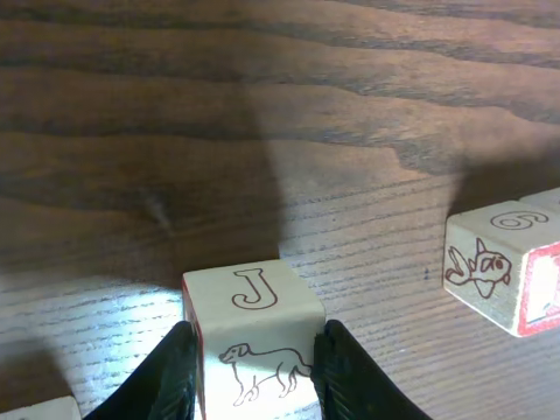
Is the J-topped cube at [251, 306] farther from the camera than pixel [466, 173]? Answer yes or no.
no
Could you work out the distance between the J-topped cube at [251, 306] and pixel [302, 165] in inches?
1.7 inches
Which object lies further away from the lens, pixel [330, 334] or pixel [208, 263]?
pixel [208, 263]
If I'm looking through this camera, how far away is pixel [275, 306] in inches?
3.4 inches
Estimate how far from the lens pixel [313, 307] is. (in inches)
3.5 inches
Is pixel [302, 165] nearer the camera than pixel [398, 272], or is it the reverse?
pixel [302, 165]
